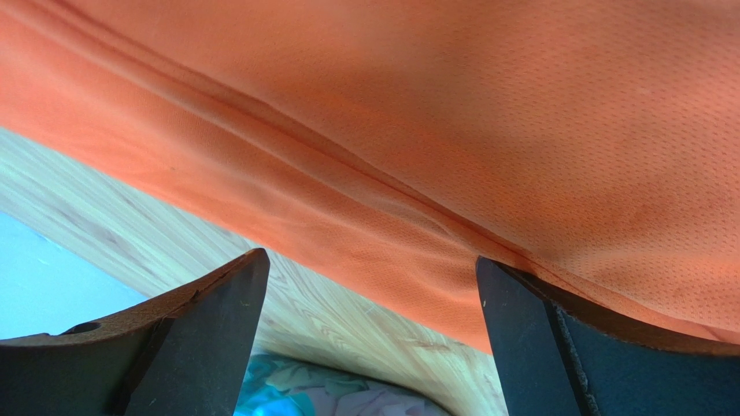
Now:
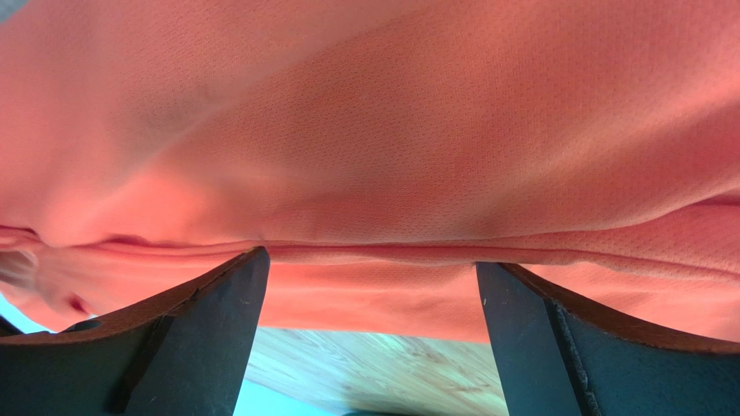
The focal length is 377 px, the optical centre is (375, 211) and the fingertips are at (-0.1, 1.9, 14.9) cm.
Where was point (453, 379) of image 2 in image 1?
[420, 329]
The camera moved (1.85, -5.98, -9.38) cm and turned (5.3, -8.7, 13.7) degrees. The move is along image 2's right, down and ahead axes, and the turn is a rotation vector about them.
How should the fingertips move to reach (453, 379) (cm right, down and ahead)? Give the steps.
In image 1: (420, 329)
Lens distortion: small
With the camera's turn undone = (420, 329) rotated by (-5.3, 8.7, -13.7) degrees = (515, 351)
Shift in x = 515 - 453 = 62 px
Pixels from centre = 515 - 375 = 140 px
Depth = (focal length * move right - pixels from centre * move ahead) / shift = (377 * 1.85 - 140 * (-9.38)) / 62 = (697.45 - (-1313.2)) / 62 = 2010.65 / 62 = 32.4 cm
Right of the camera = (x - centre x) * depth / focal length = (453 - 375) * 32.4 / 377 = 6.7 cm
Down from the camera = (y - centre y) * depth / focal length = (379 - 211) * 32.4 / 377 = 14.4 cm
Offset = (right, down, depth) - fingertips = (6.7, 14.4, 32.4) - (-0.1, 1.9, 14.9) = (6.8, 12.5, 17.5) cm
Would the fingertips close on that exact spot? no
